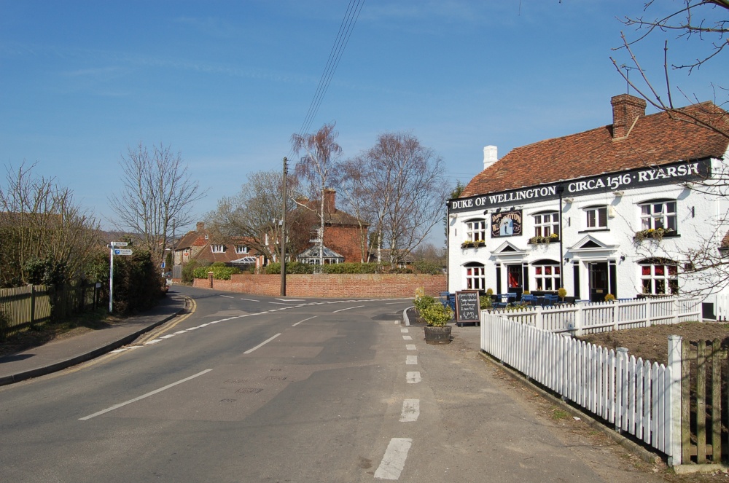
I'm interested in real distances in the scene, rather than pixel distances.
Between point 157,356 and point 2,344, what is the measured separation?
3771mm

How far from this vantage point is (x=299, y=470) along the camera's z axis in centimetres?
538

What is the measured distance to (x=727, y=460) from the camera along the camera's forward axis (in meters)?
5.41

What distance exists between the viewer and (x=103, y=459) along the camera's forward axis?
5.66 m

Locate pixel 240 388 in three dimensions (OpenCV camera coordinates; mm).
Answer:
(-2088, 2488, 9266)

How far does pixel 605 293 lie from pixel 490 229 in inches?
293

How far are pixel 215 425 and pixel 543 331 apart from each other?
210 inches

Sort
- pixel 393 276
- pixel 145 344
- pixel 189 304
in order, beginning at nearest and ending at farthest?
pixel 145 344
pixel 189 304
pixel 393 276

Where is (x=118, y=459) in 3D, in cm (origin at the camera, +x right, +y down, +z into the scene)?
(-254, 225, 567)

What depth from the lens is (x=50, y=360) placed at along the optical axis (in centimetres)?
1189

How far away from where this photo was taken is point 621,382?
20.7 ft

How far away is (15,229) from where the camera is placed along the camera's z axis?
16969mm

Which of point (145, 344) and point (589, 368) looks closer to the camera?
point (589, 368)

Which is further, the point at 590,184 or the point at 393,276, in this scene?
the point at 393,276

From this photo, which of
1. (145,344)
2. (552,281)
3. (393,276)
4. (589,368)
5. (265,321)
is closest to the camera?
(589,368)

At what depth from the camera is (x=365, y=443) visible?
20.6ft

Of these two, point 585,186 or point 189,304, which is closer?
point 585,186

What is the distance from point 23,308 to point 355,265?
29492 mm

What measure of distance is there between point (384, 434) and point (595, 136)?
25.2 m

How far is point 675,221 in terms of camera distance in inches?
834

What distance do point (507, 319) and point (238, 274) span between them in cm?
4457

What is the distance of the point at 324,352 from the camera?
44.2ft

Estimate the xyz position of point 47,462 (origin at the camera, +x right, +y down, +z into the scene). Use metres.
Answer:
(-3.22, 2.25, 5.56)
